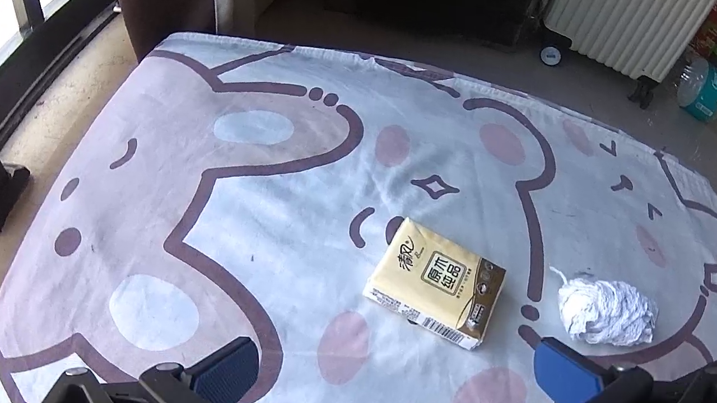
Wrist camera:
Prompt: Moving the yellow tissue pack toward the cartoon-print cloth seen at [240, 190]: is that a move to the left or to the right in this view?
Response: left

Prompt: Is the yellow tissue pack too wide for the jaws at an opening of 10 centimeters?
Response: no

Prompt: To land on the yellow tissue pack, should the cartoon-print cloth seen at [240, 190] move up or down on screen?
Response: down

